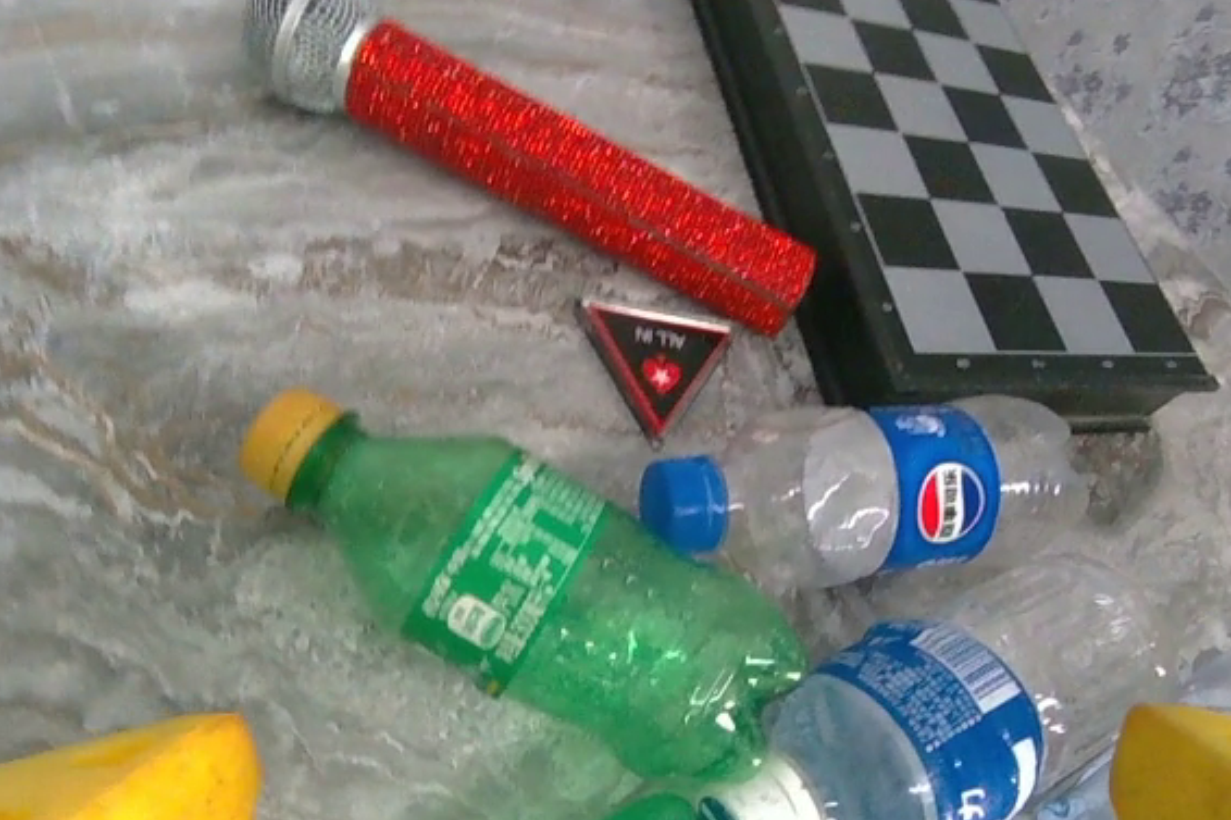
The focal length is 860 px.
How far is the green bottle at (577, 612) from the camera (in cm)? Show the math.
True span ≈ 15.3 cm
Opposite edges: (252, 424), (760, 719)
Apparent span = √((760 - 252)² + (719 - 424)²) = 587 px
Distance from the camera = focal length × true span / apparent span = 860 × 15.3 / 587 = 22.4 cm
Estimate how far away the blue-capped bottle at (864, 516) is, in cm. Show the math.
True span ≈ 5.4 cm
Opposite edges: (854, 409), (870, 576)
Apparent span = √((870 - 854)² + (576 - 409)²) = 168 px
Distance from the camera = focal length × true span / apparent span = 860 × 5.4 / 168 = 27.6 cm
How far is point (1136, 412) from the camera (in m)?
0.388
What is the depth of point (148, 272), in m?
0.278
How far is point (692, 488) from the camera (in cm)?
25.6
